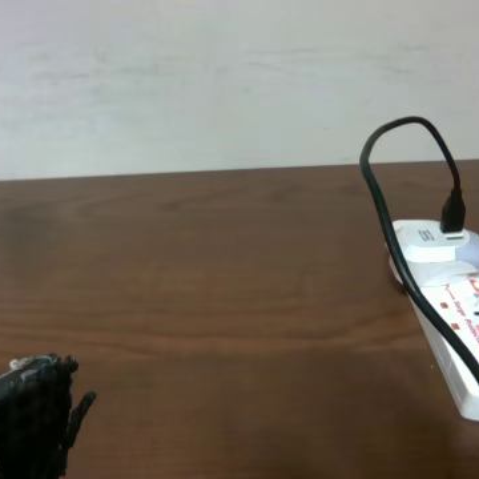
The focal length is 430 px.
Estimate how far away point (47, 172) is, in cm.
62.0
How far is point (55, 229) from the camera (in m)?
0.500
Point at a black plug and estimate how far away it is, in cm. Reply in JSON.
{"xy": [454, 212], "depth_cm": 34.0}
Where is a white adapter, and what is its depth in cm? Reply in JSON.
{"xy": [445, 254], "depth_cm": 32.6}
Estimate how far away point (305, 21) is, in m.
0.518
